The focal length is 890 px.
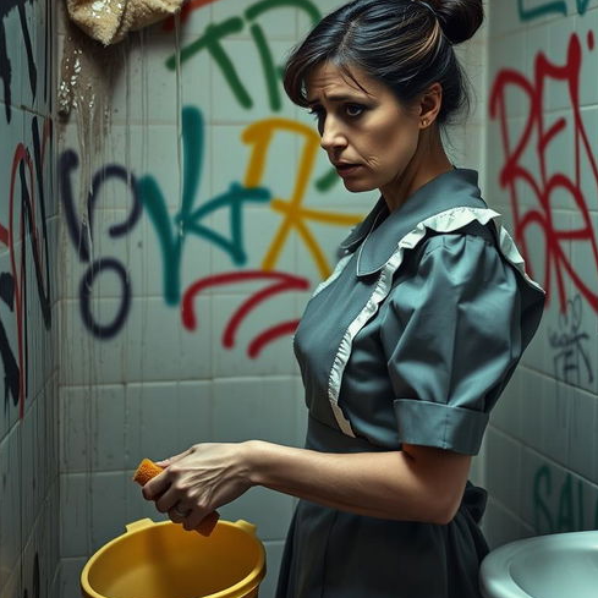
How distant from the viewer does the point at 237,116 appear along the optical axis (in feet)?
6.24

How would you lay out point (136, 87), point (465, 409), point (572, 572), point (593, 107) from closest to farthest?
point (465, 409)
point (572, 572)
point (593, 107)
point (136, 87)

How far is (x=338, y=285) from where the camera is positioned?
4.19ft

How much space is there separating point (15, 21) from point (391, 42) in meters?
0.56

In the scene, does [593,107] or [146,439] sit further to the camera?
[146,439]

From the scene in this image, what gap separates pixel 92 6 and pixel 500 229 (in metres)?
1.03

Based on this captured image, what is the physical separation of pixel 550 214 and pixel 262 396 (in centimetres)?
73

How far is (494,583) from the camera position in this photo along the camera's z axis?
44.3 inches

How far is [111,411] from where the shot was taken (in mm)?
1922

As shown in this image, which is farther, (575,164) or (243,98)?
(243,98)

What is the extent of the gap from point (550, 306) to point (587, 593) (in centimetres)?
62

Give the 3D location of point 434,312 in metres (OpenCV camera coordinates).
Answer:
(0.16, 0.02, 1.05)

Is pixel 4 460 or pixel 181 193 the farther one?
pixel 181 193

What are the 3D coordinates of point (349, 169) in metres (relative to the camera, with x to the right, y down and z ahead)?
(0.07, -0.18, 1.22)

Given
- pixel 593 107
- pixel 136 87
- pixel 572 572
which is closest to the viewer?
pixel 572 572

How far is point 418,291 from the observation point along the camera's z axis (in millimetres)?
1084

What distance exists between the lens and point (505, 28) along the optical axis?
74.1 inches

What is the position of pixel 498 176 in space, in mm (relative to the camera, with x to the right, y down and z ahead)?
(441, -271, 1955)

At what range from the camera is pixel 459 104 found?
1.26 meters

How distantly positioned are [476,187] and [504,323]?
234mm

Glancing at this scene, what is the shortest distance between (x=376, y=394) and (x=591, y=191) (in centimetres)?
65

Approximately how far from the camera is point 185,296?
1.92 m

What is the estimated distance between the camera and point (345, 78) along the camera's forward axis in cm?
117
